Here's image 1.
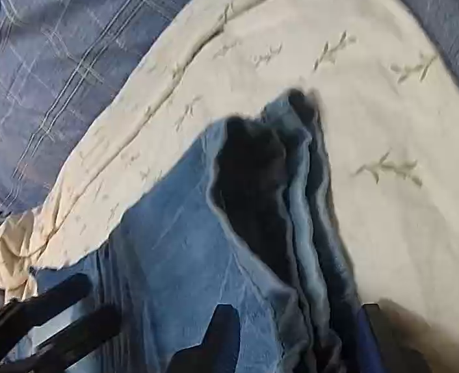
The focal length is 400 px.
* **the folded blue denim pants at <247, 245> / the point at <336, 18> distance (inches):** 5
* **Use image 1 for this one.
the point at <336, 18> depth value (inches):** 7
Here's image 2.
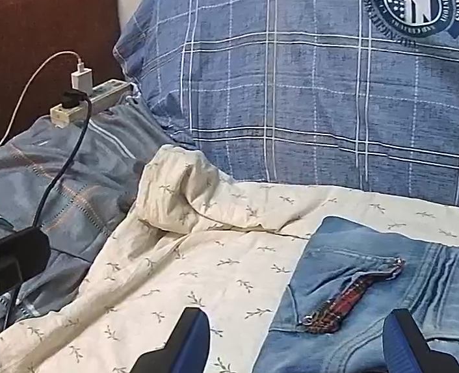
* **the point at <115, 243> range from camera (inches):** 20
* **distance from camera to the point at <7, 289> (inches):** 5
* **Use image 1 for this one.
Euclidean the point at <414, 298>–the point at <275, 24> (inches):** 7
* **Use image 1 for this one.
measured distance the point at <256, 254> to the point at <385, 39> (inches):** 4
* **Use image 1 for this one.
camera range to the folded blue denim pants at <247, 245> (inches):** 5
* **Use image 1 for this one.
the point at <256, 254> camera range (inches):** 5
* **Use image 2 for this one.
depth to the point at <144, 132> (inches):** 28
